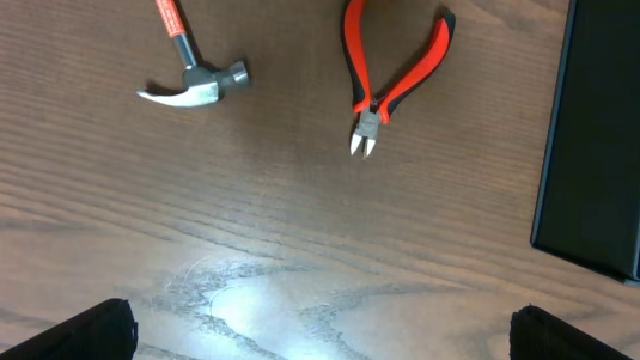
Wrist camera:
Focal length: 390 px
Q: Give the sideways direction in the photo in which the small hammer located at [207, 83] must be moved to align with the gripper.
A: right
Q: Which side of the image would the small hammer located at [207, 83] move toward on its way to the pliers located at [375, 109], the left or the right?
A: right
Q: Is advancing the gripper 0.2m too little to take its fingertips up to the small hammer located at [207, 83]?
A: no
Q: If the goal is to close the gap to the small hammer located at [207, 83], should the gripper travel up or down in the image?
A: up
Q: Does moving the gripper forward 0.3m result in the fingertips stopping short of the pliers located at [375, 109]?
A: no
